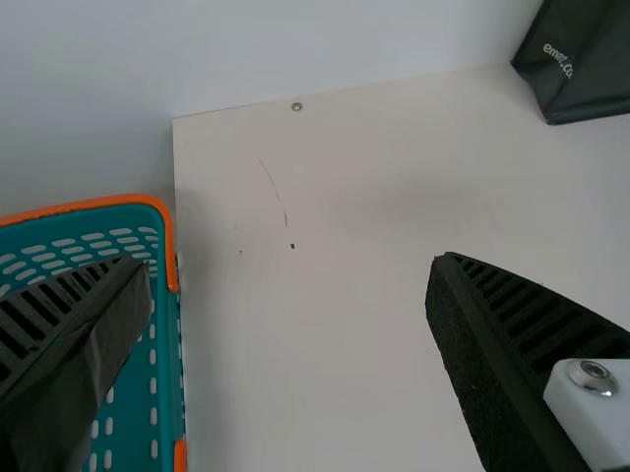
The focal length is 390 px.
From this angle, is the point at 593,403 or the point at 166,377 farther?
the point at 166,377

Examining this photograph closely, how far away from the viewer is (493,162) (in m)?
0.470

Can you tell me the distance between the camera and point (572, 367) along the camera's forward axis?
65 millimetres

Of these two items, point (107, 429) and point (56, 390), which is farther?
point (107, 429)

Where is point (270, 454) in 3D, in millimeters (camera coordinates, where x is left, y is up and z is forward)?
(40, -200, 339)

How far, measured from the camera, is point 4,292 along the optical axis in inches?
17.67

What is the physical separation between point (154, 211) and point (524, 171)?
0.427m

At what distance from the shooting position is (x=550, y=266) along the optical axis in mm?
408

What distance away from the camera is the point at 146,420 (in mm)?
478

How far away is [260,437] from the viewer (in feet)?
1.133

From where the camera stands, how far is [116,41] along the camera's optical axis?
1.350 ft

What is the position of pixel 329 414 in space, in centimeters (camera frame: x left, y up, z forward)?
(-1.3, -17.0, 35.2)

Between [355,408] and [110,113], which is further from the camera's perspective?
[110,113]

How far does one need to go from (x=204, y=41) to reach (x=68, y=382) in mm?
439

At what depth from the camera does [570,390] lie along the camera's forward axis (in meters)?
0.063

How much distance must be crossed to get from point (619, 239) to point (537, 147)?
0.141 metres

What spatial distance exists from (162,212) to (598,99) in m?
0.531
